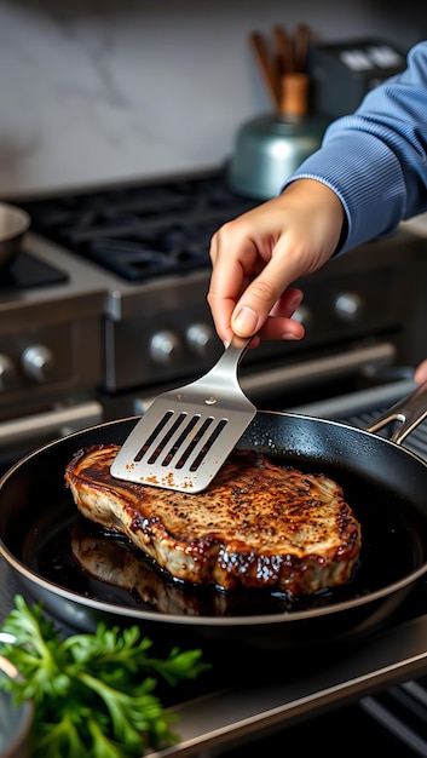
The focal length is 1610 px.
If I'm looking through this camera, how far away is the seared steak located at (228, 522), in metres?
1.03 metres.
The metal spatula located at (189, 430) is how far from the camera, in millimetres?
1139 millimetres.
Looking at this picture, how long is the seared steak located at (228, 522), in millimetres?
186 millimetres.
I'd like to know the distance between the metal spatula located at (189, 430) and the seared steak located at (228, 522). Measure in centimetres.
12 centimetres.
